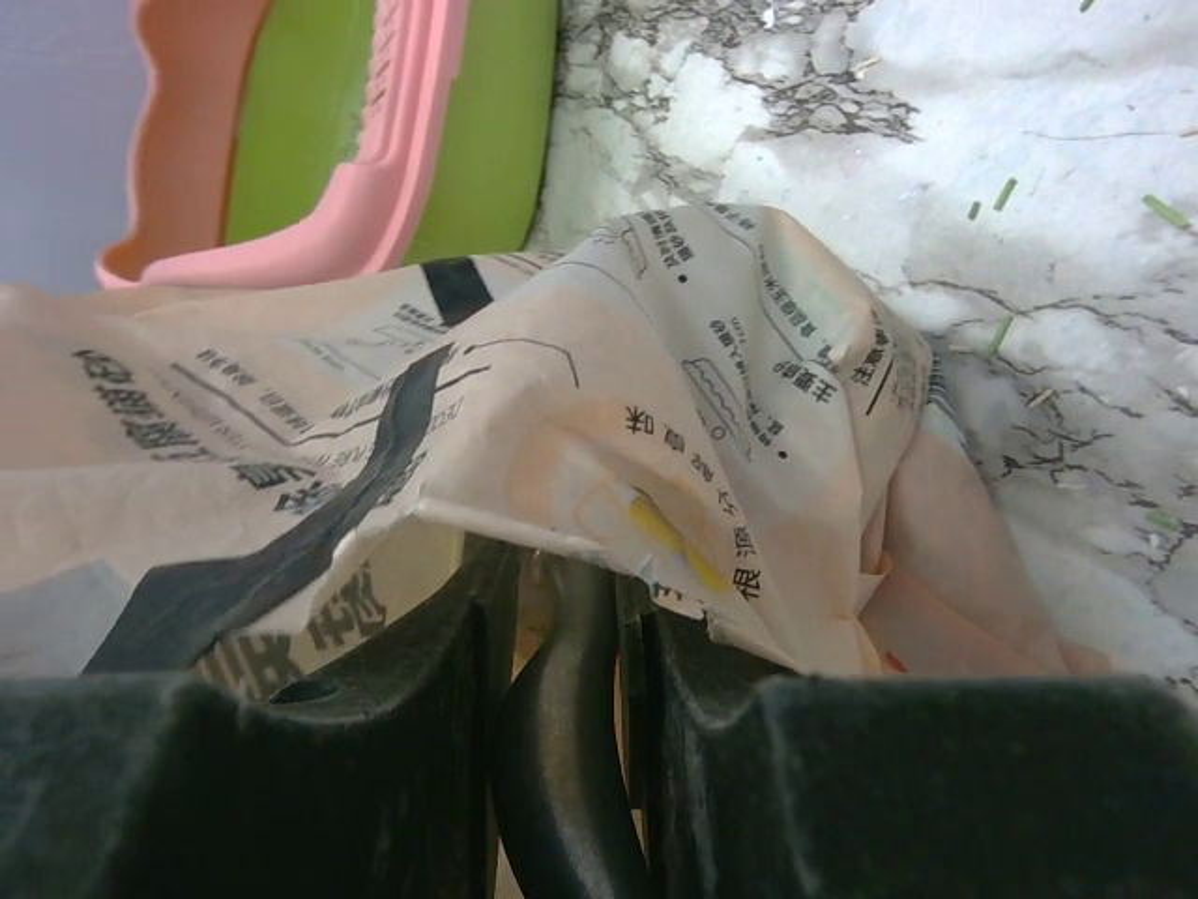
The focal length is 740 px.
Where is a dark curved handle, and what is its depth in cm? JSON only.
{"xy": [568, 832], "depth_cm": 8.6}
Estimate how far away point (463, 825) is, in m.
0.085
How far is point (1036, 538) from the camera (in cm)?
18.9
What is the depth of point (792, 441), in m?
0.157
